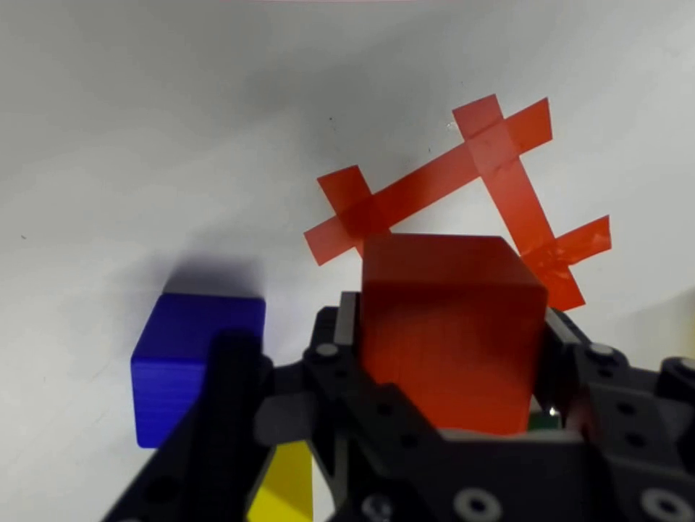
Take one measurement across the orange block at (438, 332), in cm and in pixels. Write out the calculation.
Physical span ≈ 5.0 cm
Opposite edges: (362, 330), (540, 337)
Span in the image = √((540 - 362)² + (337 - 330)²) = 178 px
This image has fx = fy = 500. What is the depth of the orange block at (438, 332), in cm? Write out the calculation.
Distance = focal length · physical span / span in the image = 500 · 5.0 / 178 = 14.0 cm
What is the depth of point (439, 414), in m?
0.146
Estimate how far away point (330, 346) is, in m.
0.126
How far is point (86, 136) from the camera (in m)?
0.201
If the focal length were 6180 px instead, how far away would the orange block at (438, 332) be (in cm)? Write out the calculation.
Distance = focal length · physical span / span in the image = 6180 · 5.0 / 178 = 173.6 cm
